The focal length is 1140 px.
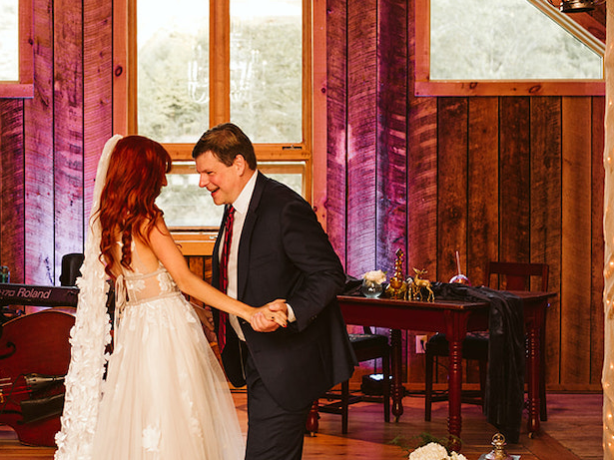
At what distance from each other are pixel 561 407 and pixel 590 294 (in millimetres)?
1000

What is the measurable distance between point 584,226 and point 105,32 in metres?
3.76

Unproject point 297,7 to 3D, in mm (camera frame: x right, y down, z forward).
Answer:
(-79, -1635, 8398)

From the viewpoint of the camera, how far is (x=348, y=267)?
27.7 feet

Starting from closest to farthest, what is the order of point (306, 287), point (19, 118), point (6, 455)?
point (306, 287), point (6, 455), point (19, 118)

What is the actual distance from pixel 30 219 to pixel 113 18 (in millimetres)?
1585

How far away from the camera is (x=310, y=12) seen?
839cm

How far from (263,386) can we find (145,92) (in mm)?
4698

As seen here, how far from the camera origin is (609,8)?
5.08m

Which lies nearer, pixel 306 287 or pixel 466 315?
pixel 306 287

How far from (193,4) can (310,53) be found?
936 millimetres

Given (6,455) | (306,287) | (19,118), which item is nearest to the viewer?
(306,287)

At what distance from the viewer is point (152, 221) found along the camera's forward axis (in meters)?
4.21

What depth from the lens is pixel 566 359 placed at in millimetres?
8563

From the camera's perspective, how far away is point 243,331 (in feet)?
13.5

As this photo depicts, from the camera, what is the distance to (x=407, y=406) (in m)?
7.97

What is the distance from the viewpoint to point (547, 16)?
8.53m

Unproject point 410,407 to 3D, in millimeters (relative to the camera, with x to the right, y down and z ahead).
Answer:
(700, 1216, 7925)

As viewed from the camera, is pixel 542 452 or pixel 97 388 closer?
pixel 97 388

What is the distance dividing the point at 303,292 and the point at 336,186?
4.45 m

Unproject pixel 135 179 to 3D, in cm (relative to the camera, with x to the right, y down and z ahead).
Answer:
(-63, -19, 415)

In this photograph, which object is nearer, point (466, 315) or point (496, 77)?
point (466, 315)

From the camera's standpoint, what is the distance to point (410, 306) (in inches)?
247
